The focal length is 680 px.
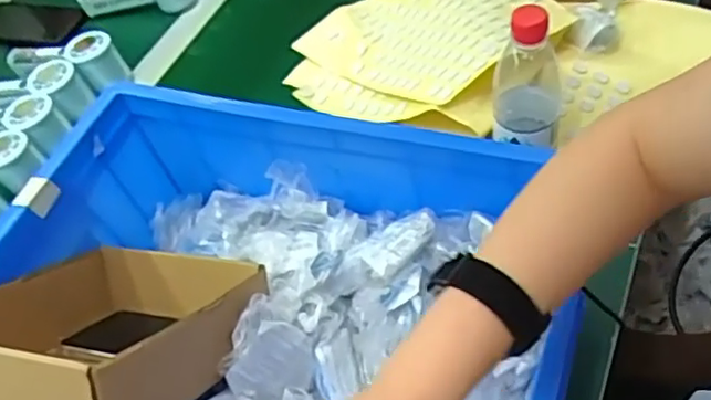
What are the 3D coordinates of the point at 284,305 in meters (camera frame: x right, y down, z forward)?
(-0.058, 0.092, 0.588)

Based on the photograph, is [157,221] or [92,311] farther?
[157,221]

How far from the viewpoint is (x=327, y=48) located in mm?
825

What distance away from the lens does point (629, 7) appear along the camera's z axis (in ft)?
2.499

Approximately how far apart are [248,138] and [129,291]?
0.598 ft

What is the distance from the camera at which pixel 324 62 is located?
81.6 cm

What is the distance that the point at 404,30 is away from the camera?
2.598ft

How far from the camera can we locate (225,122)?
65.7cm

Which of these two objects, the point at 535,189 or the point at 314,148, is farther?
the point at 314,148

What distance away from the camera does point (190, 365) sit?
52.5cm

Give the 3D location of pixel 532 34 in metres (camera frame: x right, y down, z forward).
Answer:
(0.146, -0.134, 0.557)

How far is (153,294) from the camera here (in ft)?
2.157

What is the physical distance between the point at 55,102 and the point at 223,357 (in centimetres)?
47.6

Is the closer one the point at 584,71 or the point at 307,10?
the point at 584,71

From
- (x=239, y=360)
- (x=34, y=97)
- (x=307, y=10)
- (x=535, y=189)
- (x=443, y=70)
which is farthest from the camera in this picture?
(x=307, y=10)

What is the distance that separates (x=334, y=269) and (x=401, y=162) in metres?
0.113

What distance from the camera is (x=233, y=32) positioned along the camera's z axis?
1169mm

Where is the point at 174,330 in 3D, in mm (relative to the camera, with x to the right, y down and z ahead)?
(-125, 94, 495)

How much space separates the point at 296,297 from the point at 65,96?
18.00 inches

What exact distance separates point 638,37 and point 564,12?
0.087 meters

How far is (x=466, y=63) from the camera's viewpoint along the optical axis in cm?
69.4

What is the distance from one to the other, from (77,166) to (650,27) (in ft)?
1.984

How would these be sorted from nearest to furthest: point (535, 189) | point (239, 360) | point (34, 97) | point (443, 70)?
point (535, 189) < point (239, 360) < point (443, 70) < point (34, 97)
